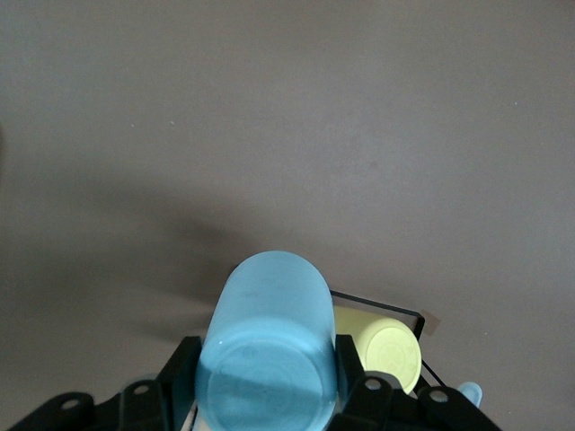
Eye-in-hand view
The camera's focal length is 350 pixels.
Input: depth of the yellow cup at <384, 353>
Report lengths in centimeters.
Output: Close to 25.2 cm.
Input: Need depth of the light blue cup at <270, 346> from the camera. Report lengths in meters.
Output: The light blue cup at <270, 346> sits about 0.127 m away.
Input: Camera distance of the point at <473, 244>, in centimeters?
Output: It's about 41.1 cm away.
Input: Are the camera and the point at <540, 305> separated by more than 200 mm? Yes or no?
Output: Yes.
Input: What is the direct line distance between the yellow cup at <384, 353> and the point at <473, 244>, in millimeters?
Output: That's roughly 229 mm.
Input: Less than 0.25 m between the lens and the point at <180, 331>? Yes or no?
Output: No.
